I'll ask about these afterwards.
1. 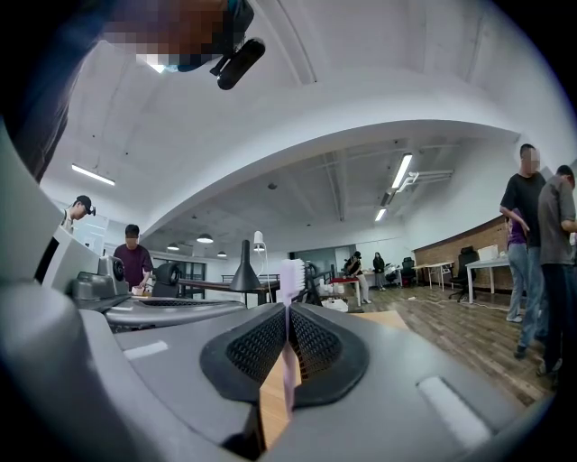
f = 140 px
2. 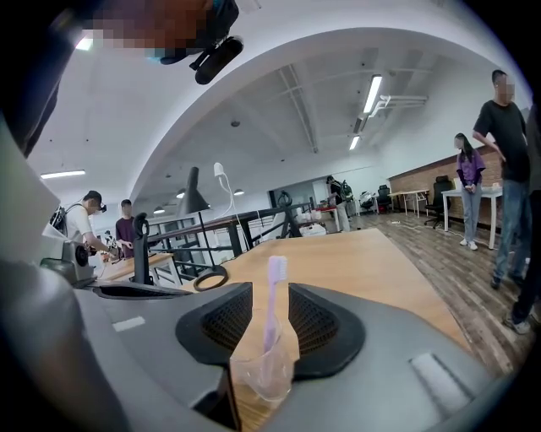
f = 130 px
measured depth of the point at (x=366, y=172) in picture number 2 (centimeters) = 428
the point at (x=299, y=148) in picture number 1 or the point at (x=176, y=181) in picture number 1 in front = point at (x=299, y=148) in picture number 1
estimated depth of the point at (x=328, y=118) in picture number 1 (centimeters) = 103
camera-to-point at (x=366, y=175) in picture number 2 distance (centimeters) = 429
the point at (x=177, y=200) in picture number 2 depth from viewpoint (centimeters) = 498
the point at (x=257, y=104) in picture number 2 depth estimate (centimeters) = 226
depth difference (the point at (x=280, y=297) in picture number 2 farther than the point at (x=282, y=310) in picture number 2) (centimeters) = 5
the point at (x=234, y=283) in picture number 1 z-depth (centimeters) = 54
